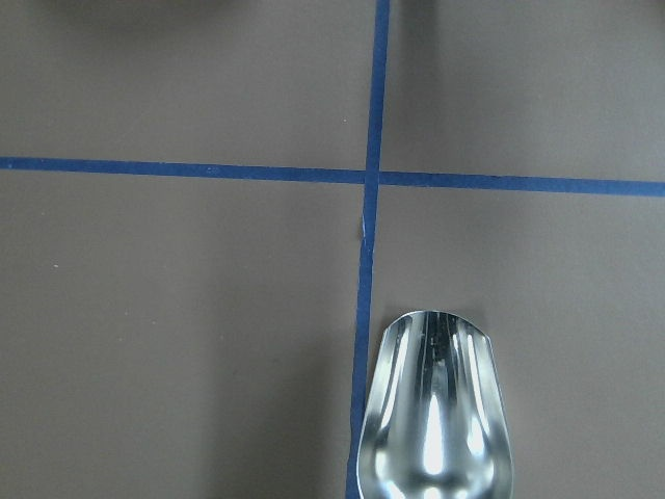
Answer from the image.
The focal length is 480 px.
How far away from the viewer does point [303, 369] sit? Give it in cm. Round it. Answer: About 35 centimeters
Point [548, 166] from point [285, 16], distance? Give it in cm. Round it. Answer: About 22 centimeters
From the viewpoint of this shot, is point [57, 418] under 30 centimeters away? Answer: No
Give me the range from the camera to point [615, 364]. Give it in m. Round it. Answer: About 0.33 meters
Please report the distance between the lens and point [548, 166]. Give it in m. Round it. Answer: About 0.34 meters
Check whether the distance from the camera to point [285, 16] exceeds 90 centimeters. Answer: No
